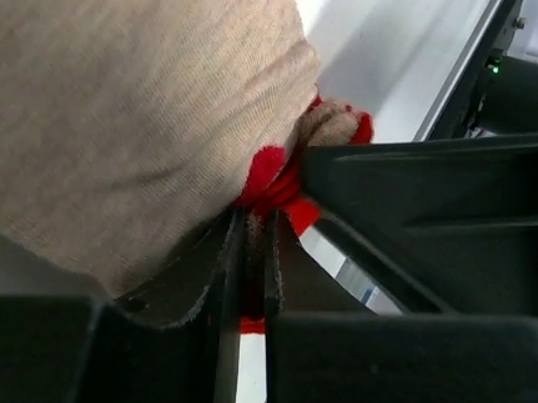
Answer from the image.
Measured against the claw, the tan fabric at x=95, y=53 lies left.
